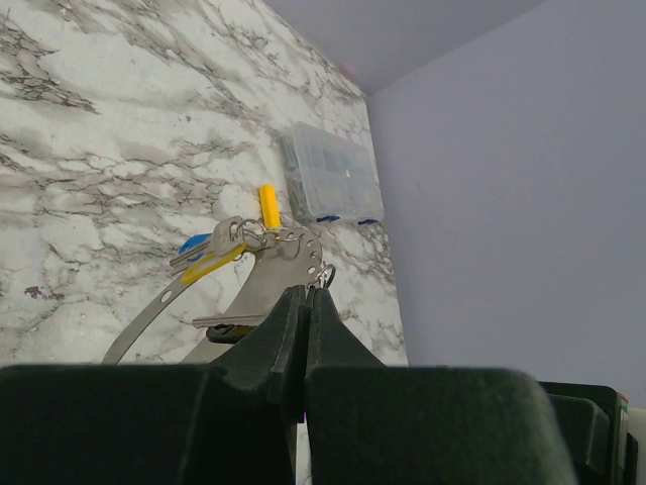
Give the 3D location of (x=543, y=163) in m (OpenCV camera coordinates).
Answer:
(0.372, -0.144, 0.673)

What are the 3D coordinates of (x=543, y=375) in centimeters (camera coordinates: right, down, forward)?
(34.5, 20.3, 62.3)

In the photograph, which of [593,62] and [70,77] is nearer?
[70,77]

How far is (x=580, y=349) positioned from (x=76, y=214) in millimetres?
682

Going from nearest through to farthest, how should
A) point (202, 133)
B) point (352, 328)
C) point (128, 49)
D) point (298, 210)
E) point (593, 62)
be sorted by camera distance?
point (128, 49) < point (202, 133) < point (298, 210) < point (352, 328) < point (593, 62)

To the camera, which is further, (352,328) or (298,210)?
(352,328)

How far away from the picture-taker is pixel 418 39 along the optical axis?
2.515 ft

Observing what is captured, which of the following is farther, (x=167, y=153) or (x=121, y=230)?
(x=167, y=153)

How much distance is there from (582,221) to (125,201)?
2.132ft

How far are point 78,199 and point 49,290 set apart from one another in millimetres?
78

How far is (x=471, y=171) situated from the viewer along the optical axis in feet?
2.437

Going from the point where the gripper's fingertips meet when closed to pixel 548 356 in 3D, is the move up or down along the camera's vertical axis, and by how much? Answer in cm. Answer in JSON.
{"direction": "down", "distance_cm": 15.4}

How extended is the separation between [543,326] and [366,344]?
288 mm

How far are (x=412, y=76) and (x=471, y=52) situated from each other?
4.97 inches

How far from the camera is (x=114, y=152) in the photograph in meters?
0.358

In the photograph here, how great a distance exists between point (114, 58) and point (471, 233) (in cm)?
60.6

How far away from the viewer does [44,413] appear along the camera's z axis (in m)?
0.032

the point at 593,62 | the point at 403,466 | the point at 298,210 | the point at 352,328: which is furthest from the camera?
the point at 593,62

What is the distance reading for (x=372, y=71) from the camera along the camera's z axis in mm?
838

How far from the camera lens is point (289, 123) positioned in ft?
1.984

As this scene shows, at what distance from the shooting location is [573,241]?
0.629 m

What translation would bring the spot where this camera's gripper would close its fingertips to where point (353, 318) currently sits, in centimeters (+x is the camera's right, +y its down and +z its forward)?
(4.9, 9.1, 46.3)

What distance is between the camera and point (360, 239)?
69.6cm

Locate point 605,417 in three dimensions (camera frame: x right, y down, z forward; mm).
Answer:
(96, 59, 135)

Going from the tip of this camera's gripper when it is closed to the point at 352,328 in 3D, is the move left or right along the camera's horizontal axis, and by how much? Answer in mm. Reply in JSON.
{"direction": "right", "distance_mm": 47}

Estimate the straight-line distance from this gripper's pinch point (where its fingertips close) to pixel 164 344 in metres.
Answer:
0.252

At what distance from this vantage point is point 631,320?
571 millimetres
